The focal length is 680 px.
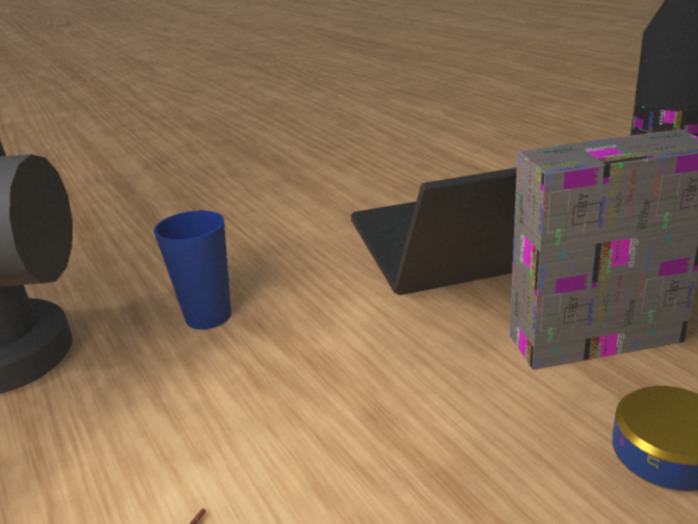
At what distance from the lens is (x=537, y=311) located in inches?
23.31

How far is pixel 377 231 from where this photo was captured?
2.870ft

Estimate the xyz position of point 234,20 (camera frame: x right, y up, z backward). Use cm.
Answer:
(-42.5, 89.5, -254.2)

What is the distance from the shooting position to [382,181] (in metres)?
1.053

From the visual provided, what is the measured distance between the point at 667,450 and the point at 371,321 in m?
0.320

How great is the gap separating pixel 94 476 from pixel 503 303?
0.427m

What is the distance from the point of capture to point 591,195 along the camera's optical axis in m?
0.547

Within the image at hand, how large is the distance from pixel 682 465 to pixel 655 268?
0.186 metres

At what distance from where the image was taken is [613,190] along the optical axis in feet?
1.800

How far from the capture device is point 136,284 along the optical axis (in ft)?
2.710

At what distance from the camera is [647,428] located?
49.8cm

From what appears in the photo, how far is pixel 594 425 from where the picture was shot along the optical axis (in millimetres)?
554

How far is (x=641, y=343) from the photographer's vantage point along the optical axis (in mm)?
631

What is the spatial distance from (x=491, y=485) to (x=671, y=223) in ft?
0.884

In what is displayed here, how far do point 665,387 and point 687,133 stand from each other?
0.726 feet

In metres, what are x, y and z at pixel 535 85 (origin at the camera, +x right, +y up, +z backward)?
(0.405, 0.383, -1.469)

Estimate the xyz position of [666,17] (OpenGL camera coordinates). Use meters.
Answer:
(0.349, 0.269, -0.739)
